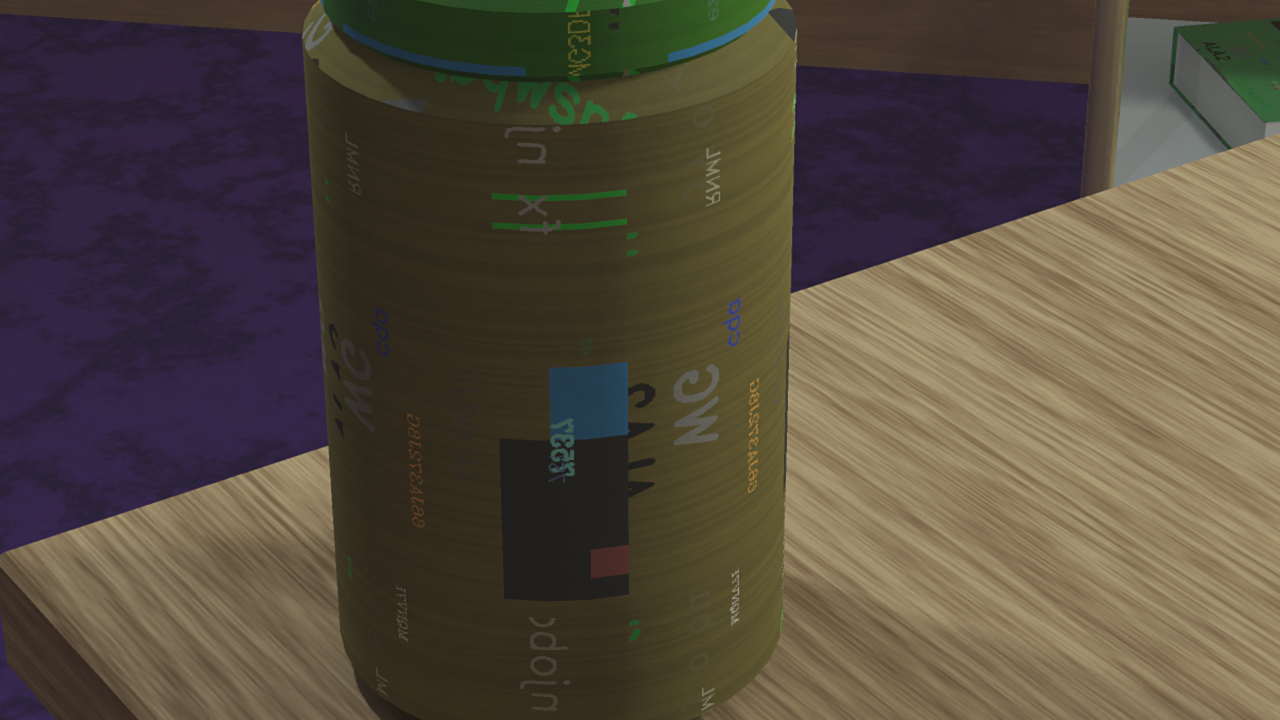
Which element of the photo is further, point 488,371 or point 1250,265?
point 1250,265

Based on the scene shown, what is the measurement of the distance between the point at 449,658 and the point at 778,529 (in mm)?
67

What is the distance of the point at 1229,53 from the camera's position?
1.630m

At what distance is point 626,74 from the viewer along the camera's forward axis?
473 mm

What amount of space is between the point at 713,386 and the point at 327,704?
104 millimetres

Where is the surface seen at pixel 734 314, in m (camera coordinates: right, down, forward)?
(0.016, -0.008, 0.502)

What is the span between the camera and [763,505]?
53.1 centimetres

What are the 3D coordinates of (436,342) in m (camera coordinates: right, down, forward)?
(-0.035, -0.003, 0.493)

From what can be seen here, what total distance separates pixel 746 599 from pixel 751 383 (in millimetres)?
45

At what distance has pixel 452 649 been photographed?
1.717 ft

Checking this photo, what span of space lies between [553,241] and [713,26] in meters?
0.044

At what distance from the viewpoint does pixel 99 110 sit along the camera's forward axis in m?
2.999

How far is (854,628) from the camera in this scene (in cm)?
57.2

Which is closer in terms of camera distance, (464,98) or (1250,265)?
(464,98)

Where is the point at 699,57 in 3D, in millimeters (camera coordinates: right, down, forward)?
(10, -50, 480)

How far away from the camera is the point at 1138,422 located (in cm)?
64.2

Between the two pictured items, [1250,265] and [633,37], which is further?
[1250,265]

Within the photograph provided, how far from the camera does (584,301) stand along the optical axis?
48.5cm

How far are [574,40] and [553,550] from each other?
0.095m

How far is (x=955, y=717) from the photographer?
1.791ft

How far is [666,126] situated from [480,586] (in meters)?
0.093
